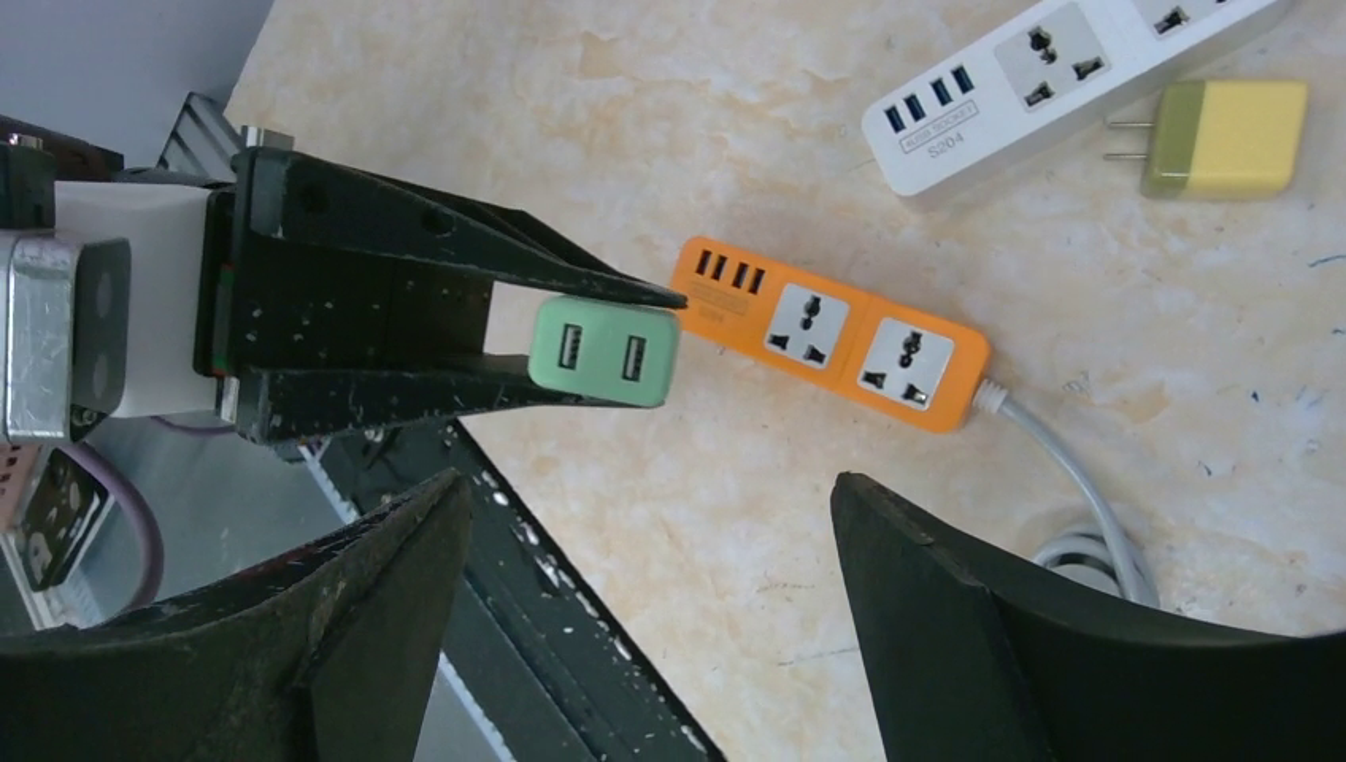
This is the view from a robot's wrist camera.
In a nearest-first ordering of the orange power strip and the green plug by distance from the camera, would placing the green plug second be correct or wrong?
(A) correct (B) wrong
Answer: B
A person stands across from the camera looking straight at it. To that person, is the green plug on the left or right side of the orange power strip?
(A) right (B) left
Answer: A
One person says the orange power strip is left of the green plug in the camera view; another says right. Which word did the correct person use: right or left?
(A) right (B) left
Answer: A
